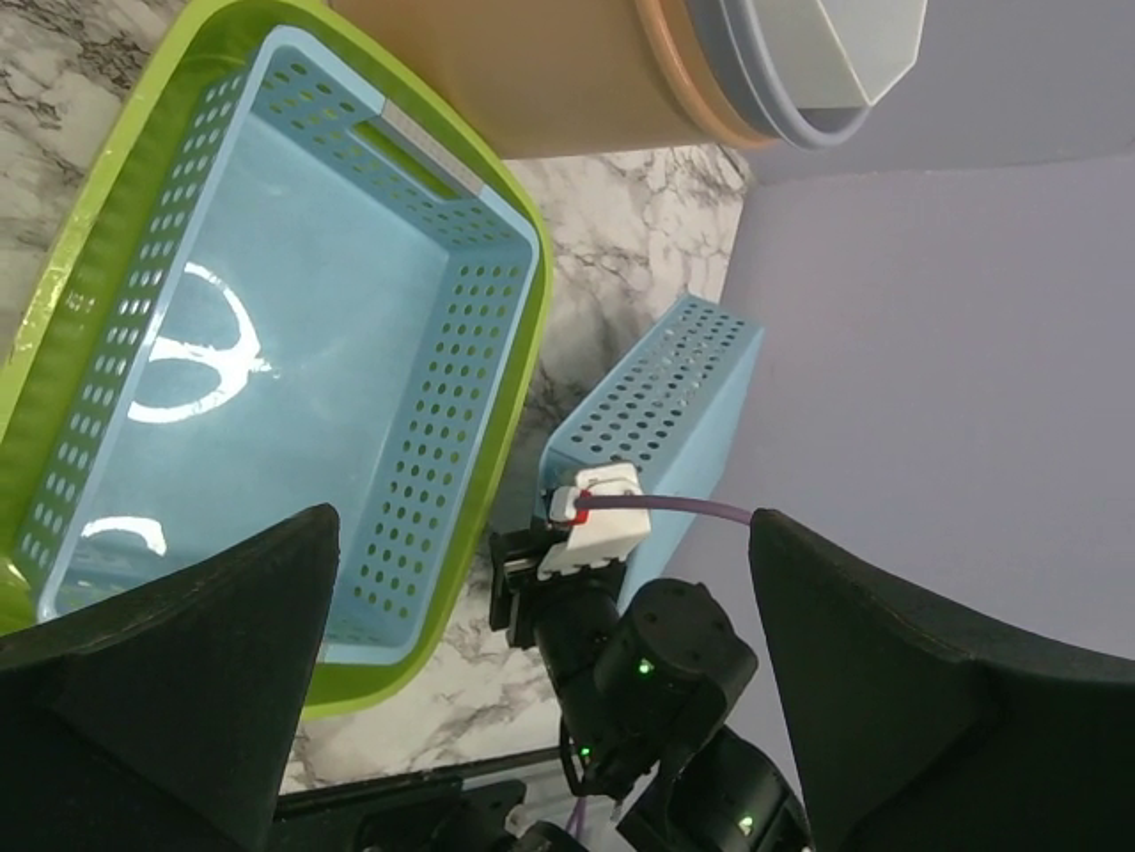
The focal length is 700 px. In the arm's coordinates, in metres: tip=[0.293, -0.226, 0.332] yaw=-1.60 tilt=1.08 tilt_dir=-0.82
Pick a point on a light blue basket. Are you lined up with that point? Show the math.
Light blue basket: at (664, 412)
Going straight down, the gripper lands at: (105, 411)
Error right in the picture ≈ 0.327 m
Error up in the picture ≈ -0.037 m
Picture right, in the arm's axes = (cos(yaw), sin(yaw)) = (cos(-1.60), sin(-1.60)) = (-0.029, -1.000)
Picture up, in the arm's axes = (-sin(yaw), cos(yaw)) = (1.000, -0.029)
Move = error right · picture right + error up · picture up = 0.327 · (-0.029, -1.000) + (-0.037) · (1.000, -0.029) = (-0.046, -0.326) m
Goal = tip + move = (0.293, -0.226) + (-0.046, -0.326) = (0.247, -0.552) m
Distance to move = √((-0.046)² + (-0.326)²) = 0.329 m
Lined up (within 0.02 m)? 0.329 ≥ 0.02, so no
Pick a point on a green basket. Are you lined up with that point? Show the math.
Green basket: at (215, 36)
Going straight down, the gripper lands at: (105, 411)
Error right in the picture ≈ 0.081 m
Error up in the picture ≈ 0.172 m
Picture right, in the arm's axes = (cos(yaw), sin(yaw)) = (cos(-1.60), sin(-1.60)) = (-0.029, -1.000)
Picture up, in the arm's axes = (-sin(yaw), cos(yaw)) = (1.000, -0.029)
Move = error right · picture right + error up · picture up = 0.081 · (-0.029, -1.000) + 0.172 · (1.000, -0.029) = (0.170, -0.086) m
Goal = tip + move = (0.293, -0.226) + (0.170, -0.086) = (0.463, -0.312) m
Distance to move = √(0.170² + (-0.086)²) = 0.191 m
Lined up (within 0.02 m)? 0.191 ≥ 0.02, so no
